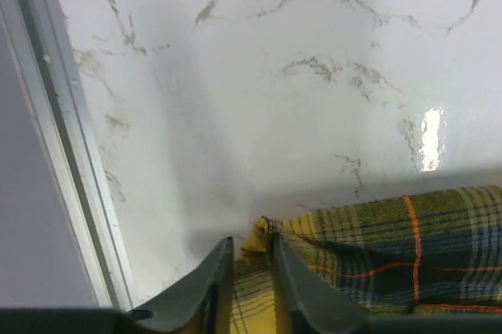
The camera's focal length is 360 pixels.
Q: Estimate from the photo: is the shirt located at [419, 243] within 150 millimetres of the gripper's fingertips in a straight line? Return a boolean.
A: True
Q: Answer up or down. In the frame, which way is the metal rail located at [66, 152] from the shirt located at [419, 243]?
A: Up
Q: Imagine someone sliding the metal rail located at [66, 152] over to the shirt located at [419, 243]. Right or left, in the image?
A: Right
